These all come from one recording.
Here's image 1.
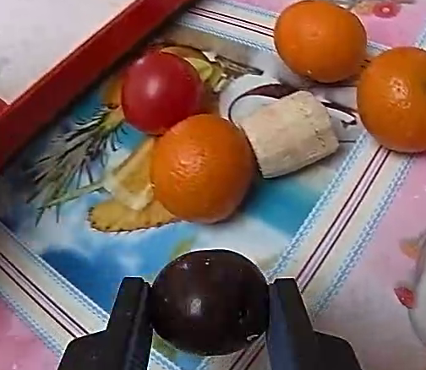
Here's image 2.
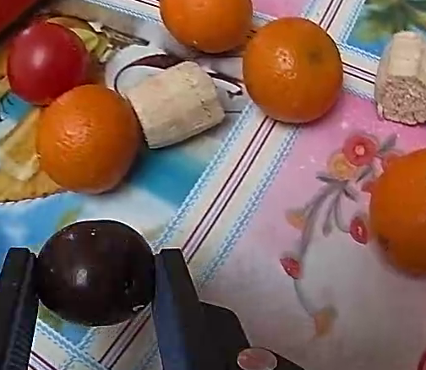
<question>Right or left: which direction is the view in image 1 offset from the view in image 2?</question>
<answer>left</answer>
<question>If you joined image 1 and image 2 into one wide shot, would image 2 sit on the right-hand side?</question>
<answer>yes</answer>
